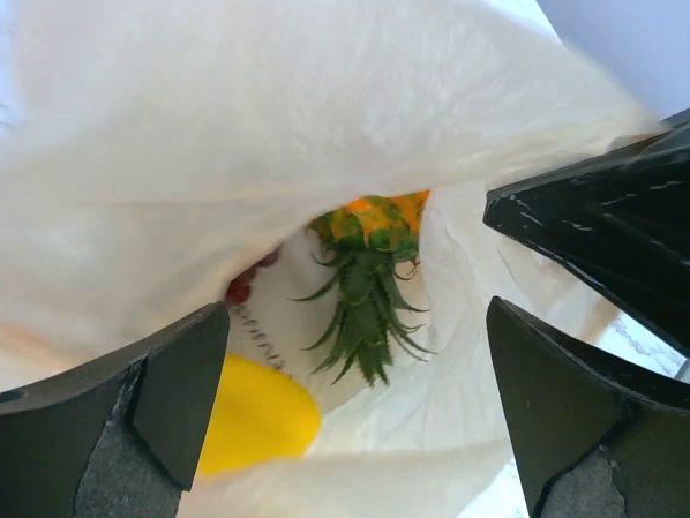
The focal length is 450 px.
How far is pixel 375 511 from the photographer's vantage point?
32.4cm

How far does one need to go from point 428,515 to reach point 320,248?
0.718 feet

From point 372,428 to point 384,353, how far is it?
56mm

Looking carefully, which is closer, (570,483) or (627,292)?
(570,483)

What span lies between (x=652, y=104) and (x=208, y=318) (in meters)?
0.640

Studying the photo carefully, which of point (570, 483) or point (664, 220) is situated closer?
point (570, 483)

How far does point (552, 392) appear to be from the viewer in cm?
9.4

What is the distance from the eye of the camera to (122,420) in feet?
0.295

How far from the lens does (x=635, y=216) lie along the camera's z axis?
4.63 inches

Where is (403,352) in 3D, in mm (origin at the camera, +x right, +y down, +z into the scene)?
(47, 75, 360)

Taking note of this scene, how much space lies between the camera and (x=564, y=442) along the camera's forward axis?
0.088 m

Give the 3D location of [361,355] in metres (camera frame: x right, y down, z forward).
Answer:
(0.013, 0.073, 0.343)

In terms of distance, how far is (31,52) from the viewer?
301 mm

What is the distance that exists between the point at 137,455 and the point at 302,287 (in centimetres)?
24.7

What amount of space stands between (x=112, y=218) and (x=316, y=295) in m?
0.146

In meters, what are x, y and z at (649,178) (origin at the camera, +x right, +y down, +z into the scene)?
(0.077, -0.020, 0.111)

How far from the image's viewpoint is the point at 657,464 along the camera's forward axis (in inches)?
2.44

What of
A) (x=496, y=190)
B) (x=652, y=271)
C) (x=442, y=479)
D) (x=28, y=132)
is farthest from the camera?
(x=442, y=479)

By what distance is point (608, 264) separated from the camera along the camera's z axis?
0.130 m

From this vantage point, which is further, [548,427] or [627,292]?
[627,292]

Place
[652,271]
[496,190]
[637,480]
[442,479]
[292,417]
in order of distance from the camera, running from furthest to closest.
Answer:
[442,479], [292,417], [496,190], [652,271], [637,480]

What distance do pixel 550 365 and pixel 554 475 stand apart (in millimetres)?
23

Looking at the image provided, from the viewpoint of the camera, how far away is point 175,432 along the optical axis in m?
0.114
